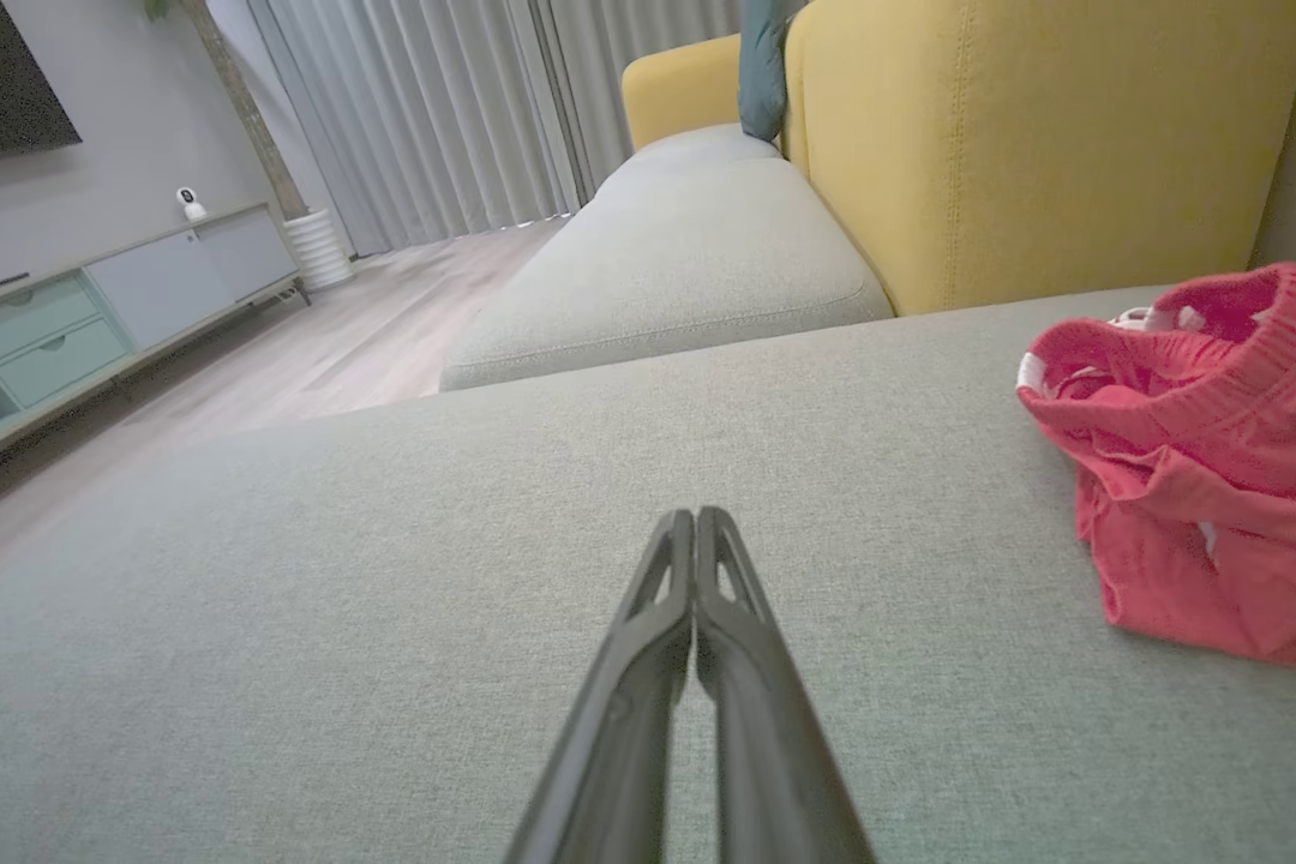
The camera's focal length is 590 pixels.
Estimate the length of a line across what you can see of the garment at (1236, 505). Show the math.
Actual size ≈ 12.4 cm
Edge pixels: (1236, 275), (1236, 654)
Size in pixels = 654 − 275 = 379 px
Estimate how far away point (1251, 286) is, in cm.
18.4
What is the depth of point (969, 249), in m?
0.551
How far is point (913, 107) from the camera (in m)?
0.547
